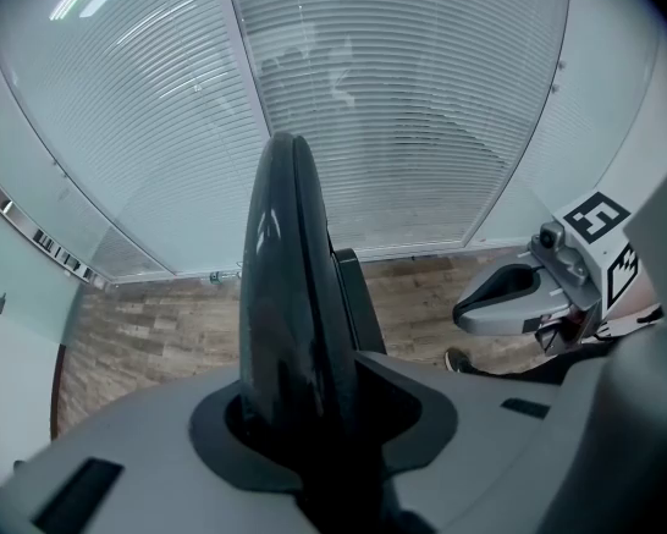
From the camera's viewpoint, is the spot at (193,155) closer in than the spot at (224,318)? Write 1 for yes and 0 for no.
1
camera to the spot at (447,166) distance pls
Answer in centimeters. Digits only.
69.3
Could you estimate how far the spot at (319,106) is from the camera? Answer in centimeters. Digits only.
48.0
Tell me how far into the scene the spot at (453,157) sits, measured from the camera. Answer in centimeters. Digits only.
65.0
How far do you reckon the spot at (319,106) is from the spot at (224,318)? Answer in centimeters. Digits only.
126.6
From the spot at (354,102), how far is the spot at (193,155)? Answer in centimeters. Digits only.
62.4
